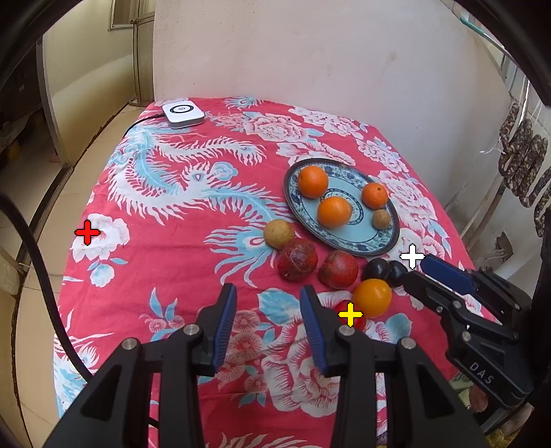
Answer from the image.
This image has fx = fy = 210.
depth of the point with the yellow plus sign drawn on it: 134 mm.
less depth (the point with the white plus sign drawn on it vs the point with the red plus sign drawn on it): The point with the red plus sign drawn on it.
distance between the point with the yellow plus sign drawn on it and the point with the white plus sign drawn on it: 144 mm.
